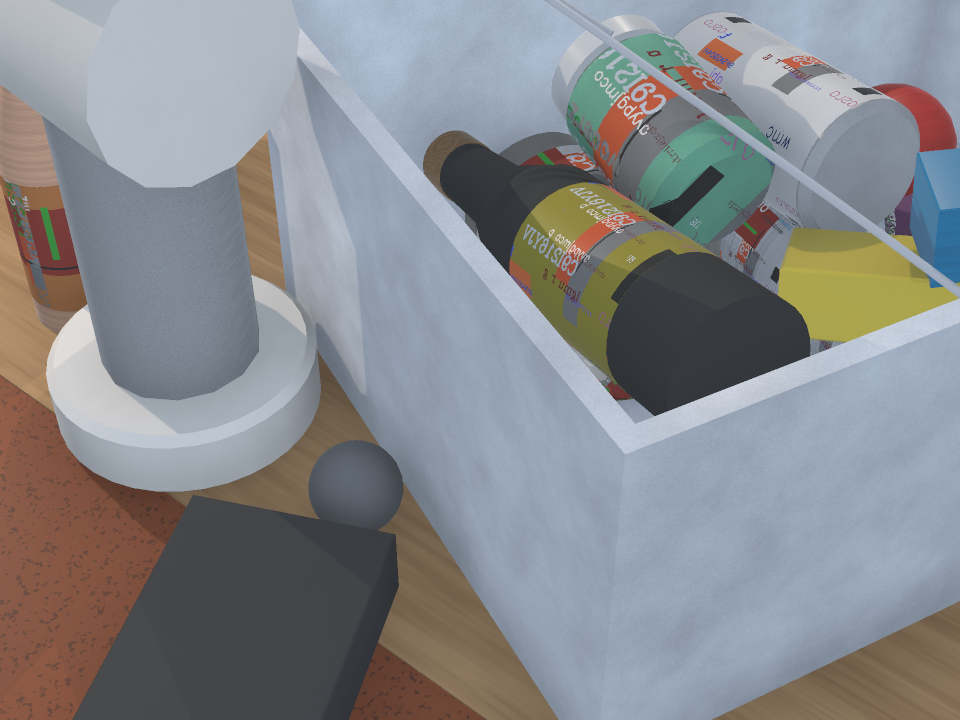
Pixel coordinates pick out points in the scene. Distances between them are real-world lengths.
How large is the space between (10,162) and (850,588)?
1.318 feet

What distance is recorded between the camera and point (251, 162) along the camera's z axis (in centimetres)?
82.3

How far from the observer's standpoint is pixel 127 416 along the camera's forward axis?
2.046 feet

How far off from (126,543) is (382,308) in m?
0.151

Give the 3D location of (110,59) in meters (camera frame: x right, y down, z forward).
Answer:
(-0.124, -0.101, 0.490)

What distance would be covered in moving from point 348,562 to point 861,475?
0.198 metres

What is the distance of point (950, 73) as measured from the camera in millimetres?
818

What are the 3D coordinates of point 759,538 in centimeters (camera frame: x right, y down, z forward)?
(9.3, 5.9, 48.6)

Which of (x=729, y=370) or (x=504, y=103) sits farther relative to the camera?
(x=504, y=103)

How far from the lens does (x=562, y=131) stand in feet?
2.409

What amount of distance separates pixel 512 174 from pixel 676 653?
21.3cm

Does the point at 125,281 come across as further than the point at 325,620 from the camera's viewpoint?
Yes

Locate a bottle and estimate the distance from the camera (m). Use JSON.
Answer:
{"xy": [619, 278], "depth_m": 0.524}

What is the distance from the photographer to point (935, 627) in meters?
0.584

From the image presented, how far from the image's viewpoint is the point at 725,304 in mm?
489

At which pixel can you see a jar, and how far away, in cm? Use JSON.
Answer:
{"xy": [661, 131], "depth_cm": 58.3}

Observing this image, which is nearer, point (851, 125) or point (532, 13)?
point (851, 125)

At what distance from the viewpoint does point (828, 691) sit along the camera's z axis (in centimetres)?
56.1

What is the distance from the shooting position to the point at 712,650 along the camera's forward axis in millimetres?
519
